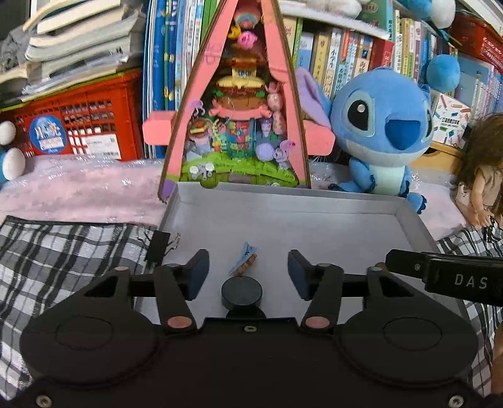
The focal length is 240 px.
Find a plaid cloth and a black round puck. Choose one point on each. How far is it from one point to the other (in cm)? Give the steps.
Plaid cloth: at (72, 251), depth ≈ 19.1 cm
Black round puck: at (241, 293), depth ≈ 17.4 cm
Gap across the image ≈ 18.1 cm
Depth gap = 19.1 - 17.4 = 1.7 cm
Total distance = √(gap across the image² + depth gap²) = √(18.1² + 1.7²) = 18.2 cm
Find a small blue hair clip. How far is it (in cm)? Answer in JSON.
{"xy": [244, 259], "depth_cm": 20.7}
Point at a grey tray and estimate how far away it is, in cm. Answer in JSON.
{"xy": [314, 204], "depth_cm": 26.5}
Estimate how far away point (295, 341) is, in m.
0.05
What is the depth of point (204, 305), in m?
0.17
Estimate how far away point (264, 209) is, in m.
0.26
